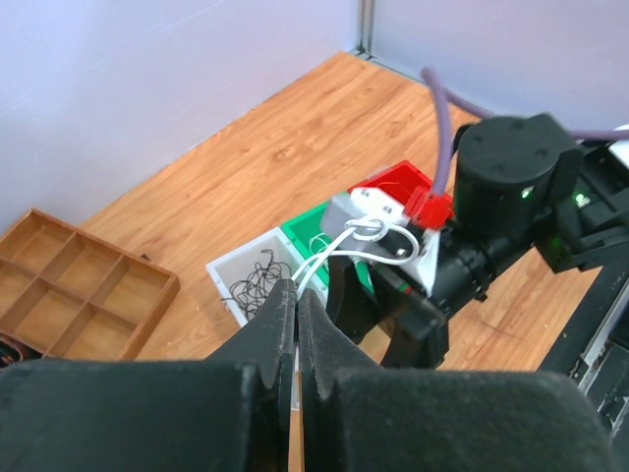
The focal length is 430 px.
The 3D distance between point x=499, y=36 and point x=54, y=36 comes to 78.3 centimetres.
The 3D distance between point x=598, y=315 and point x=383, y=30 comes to 76.5 centimetres.
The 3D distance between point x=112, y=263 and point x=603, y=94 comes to 90.3 centimetres.
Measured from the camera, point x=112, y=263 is 64.1 centimetres away.
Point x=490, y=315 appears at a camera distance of 60.9 centimetres.
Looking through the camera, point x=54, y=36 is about 55.4 centimetres away.
